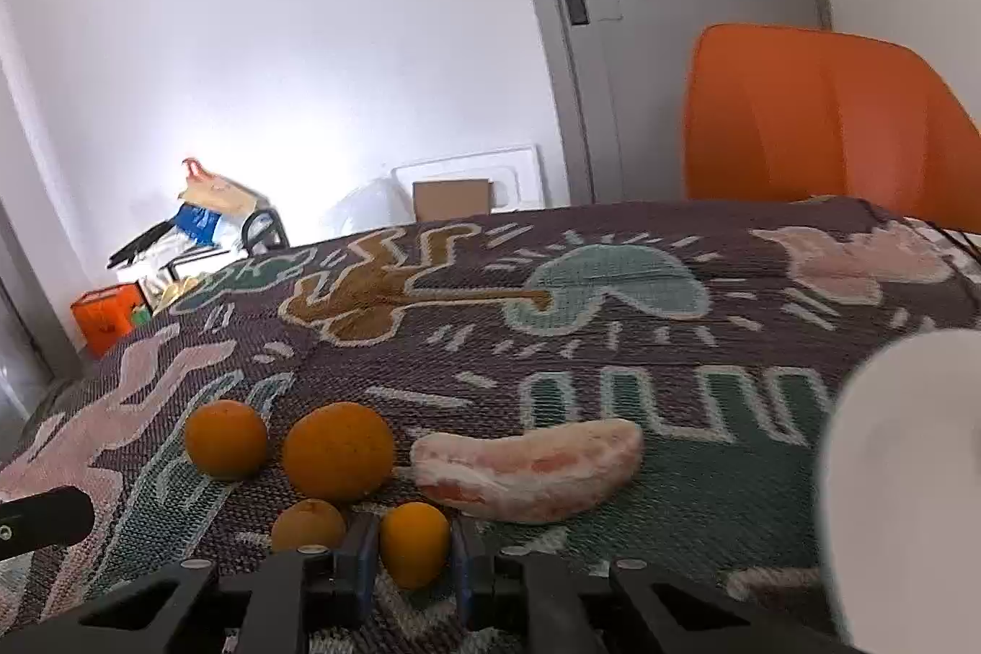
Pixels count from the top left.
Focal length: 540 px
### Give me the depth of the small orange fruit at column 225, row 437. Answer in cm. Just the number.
22.0

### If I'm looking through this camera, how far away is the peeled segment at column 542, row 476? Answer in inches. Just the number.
6.7

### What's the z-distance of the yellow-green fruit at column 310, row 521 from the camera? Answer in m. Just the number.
0.170

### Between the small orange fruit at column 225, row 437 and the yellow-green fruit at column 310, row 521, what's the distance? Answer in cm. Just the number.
7.2

